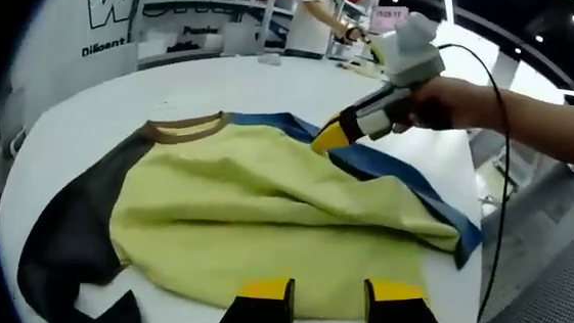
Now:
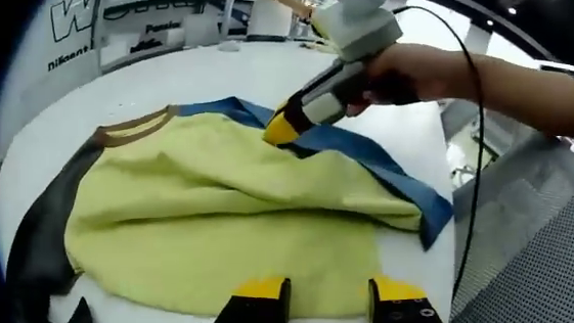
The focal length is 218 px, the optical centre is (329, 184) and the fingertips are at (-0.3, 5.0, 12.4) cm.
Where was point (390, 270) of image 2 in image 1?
[430, 284]
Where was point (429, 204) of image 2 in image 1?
[463, 229]
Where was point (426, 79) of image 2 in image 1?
[461, 109]
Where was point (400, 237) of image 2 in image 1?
[438, 256]
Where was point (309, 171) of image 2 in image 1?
[364, 191]
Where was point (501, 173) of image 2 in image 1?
[524, 205]
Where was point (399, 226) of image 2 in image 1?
[440, 246]
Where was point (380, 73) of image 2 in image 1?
[423, 99]
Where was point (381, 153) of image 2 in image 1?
[420, 179]
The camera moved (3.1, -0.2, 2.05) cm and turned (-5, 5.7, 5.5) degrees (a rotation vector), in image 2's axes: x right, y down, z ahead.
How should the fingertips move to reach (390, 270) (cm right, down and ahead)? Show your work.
Same point in image 1: (430, 284)
Lens distortion: too large to triangulate
Depth ≈ 15.5 cm
Right of the camera ≈ 4.8 cm
Down from the camera ≈ 6.6 cm
Offset = (right, down, depth) − fingertips = (4.8, 6.6, 15.5) − (-0.3, 5.0, 12.4) = (5.1, 1.6, 3.1) cm
Is that point where the fingertips would close? no
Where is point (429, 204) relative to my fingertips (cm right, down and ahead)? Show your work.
Same point in image 1: (463, 229)
Lens distortion: too large to triangulate
Depth ≈ 19.5 cm
Right of the camera ≈ 9.7 cm
Down from the camera ≈ 1.9 cm
Offset = (right, down, depth) − fingertips = (9.7, 1.9, 19.5) − (-0.3, 5.0, 12.4) = (10.0, -3.1, 7.1) cm
Is that point where the fingertips would close? no
